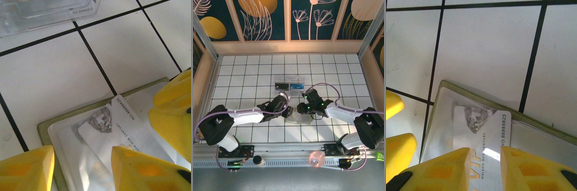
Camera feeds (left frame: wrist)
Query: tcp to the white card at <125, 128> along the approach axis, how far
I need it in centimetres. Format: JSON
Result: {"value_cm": 5}
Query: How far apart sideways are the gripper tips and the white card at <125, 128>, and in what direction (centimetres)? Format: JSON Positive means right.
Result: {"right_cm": 4}
